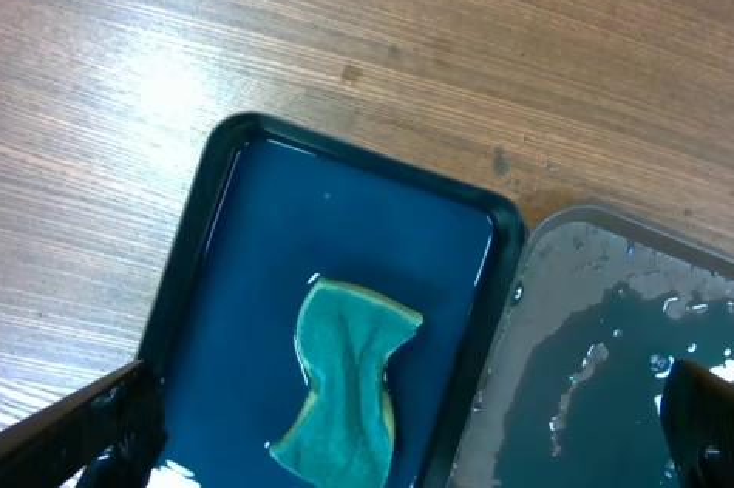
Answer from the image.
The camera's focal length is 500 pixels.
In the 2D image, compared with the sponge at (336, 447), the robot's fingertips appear higher.
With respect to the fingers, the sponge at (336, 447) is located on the left.
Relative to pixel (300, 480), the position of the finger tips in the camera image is higher.
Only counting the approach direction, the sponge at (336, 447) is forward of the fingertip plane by 129mm.
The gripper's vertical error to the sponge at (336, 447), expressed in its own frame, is 178mm down.
